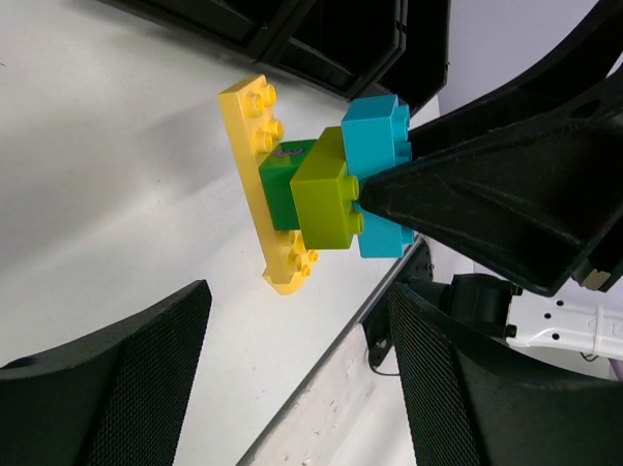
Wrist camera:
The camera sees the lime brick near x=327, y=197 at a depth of 15 centimetres.
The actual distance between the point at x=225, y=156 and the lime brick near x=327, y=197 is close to 18 centimetres.
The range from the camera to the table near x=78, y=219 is 22 centimetres.
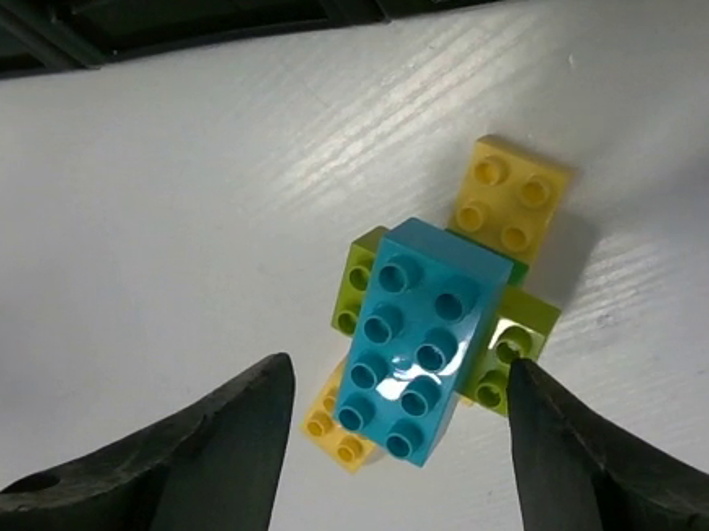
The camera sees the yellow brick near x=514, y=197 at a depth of 20 centimetres.
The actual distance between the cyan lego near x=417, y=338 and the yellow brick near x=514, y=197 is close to 6 centimetres.
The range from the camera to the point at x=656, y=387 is 21 centimetres.
